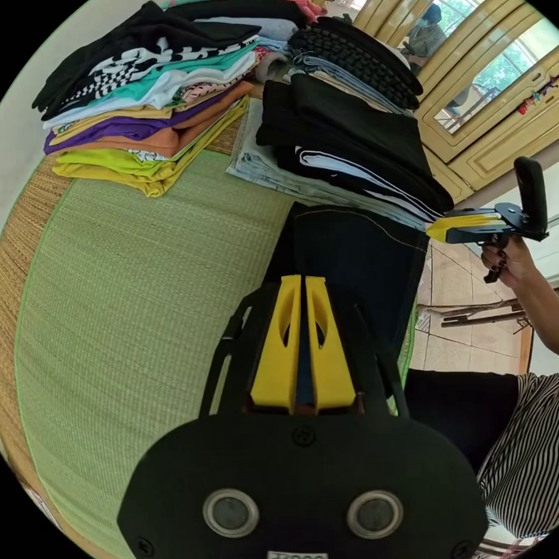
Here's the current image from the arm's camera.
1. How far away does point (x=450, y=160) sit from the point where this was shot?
38.7 inches
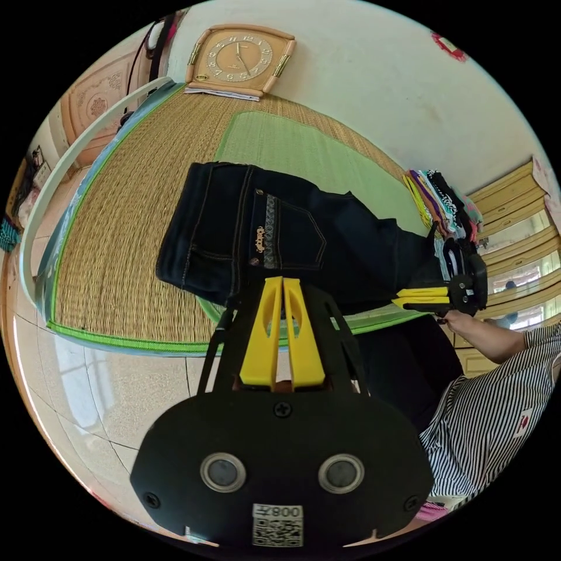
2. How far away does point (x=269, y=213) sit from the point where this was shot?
13.9 inches
